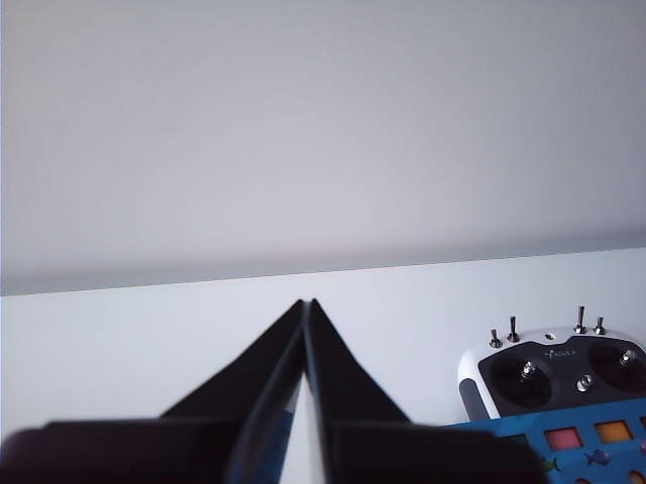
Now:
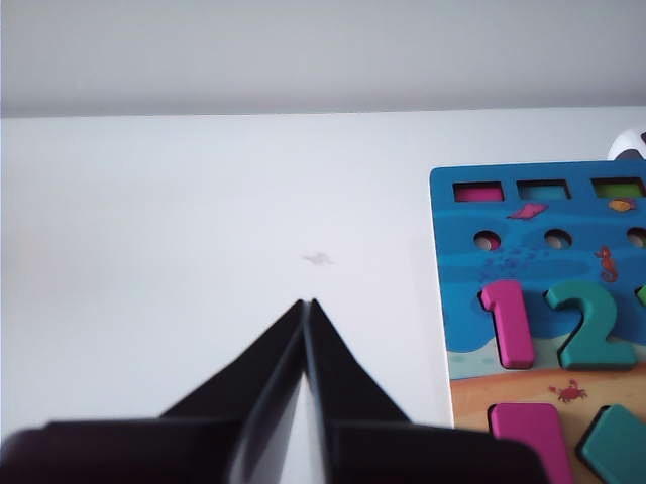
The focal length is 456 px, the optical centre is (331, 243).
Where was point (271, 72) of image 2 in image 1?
[165, 248]
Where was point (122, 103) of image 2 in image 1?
[7, 280]
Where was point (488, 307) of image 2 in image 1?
out of view
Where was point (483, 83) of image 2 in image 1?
[360, 250]
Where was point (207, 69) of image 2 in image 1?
[98, 249]
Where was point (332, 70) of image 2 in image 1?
[225, 244]
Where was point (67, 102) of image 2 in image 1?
out of view
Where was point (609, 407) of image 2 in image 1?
out of view
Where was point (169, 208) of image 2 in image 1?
hidden
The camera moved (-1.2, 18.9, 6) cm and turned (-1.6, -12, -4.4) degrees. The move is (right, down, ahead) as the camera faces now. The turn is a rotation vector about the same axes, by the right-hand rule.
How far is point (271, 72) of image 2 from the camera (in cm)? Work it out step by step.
Same point in image 1: (165, 248)
Lens distortion: small
Corrected for the turn = (165, 248) rotated by (1.6, 12, 4.4) degrees = (267, 227)
Disparity in y = 227 - 72 = 155 px
Pixels from centre = 227 - 243 = -16 px
Depth = (focal length * move down - pixels from centre * move ahead) / disparity = (456 * 18.9 - (-16) * 6) / 155 = (8618.4 - (-96)) / 155 = 8714.4 / 155 = 56.2 cm
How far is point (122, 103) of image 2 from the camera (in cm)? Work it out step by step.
Same point in image 1: (7, 280)
Lens distortion: small
Corrected for the turn = (7, 280) rotated by (1.6, 12, 4.4) degrees = (133, 245)
Disparity in y = 245 - 103 = 142 px
Pixels from centre = 245 - 243 = 2 px
Depth = (focal length * move down - pixels from centre * move ahead) / disparity = (456 * 18.9 - 2 * 6) / 142 = (8618.4 - 12) / 142 = 8606.4 / 142 = 60.6 cm
